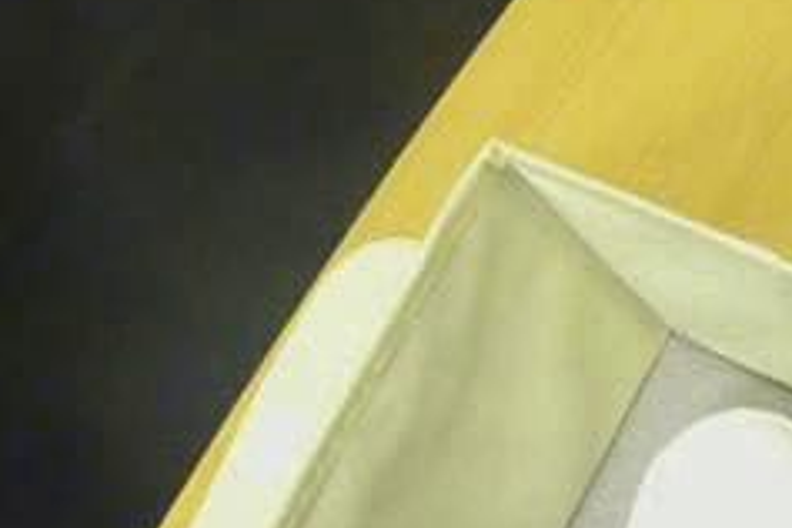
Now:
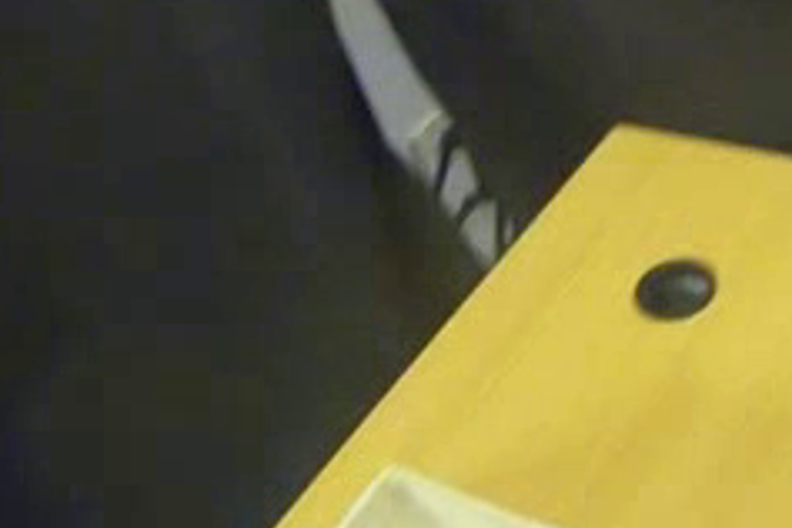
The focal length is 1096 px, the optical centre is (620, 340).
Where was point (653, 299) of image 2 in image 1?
out of view
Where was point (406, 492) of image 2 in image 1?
[517, 177]
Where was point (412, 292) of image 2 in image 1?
out of view
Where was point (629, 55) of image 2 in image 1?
out of view
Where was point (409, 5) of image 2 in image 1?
out of view
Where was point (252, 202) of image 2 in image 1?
out of view
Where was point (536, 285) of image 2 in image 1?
out of view
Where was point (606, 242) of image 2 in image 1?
out of view
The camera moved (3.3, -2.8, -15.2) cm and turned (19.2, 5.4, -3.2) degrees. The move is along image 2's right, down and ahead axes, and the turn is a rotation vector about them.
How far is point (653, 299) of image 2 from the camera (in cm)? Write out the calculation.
Match in image 1: out of view, so can't triangulate
Depth by eye: about 75.2 cm
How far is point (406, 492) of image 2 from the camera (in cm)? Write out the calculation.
Match in image 1: (517, 177)
Lens distortion: too large to triangulate
Depth by eye: about 46.4 cm
